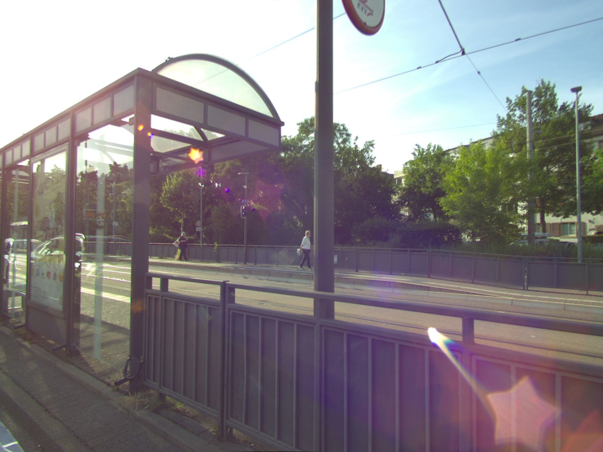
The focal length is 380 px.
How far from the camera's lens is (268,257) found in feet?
59.3

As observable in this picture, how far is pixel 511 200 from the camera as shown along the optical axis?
23.6m

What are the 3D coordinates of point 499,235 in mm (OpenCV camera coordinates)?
(12341, 569, 24390)

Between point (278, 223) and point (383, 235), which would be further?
point (278, 223)

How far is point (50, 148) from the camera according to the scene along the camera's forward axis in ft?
13.3

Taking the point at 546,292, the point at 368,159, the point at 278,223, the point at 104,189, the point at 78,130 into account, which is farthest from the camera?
the point at 368,159

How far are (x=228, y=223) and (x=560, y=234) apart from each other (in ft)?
128

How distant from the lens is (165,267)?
729 inches

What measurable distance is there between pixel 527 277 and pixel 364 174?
2432 cm

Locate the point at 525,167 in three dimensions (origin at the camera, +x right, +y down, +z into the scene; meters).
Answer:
(14.33, -3.63, 25.11)

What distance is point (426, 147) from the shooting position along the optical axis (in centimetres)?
3355

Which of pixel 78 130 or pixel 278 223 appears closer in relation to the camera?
pixel 78 130

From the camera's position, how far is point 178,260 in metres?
21.0

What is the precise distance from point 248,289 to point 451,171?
18544 millimetres

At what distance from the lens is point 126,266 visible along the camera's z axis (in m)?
20.7

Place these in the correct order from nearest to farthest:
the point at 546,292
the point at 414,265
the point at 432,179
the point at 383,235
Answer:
the point at 546,292 → the point at 414,265 → the point at 383,235 → the point at 432,179

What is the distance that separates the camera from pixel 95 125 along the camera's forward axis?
11.6 ft

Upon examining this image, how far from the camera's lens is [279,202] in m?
31.5

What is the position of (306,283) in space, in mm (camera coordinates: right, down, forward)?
(145, 1913, 13022)

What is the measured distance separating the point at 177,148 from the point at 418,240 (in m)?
25.5

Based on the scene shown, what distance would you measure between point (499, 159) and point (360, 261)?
14464 mm

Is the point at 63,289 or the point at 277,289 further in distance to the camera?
the point at 277,289

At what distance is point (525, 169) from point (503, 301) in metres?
19.1
